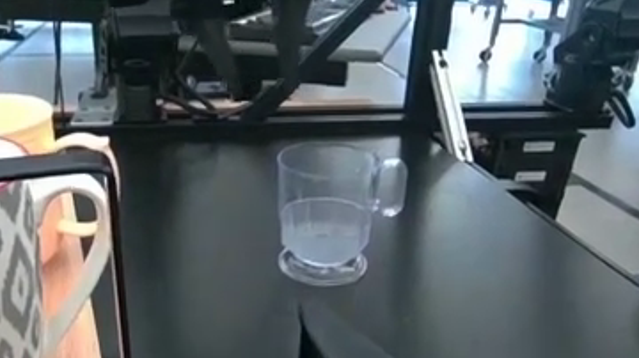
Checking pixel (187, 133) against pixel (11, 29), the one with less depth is pixel (187, 133).
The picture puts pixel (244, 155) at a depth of 25.8 inches.
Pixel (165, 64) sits 27.6 inches from the camera.
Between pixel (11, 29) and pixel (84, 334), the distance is 42.9 inches.
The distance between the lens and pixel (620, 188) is 122.2 inches.
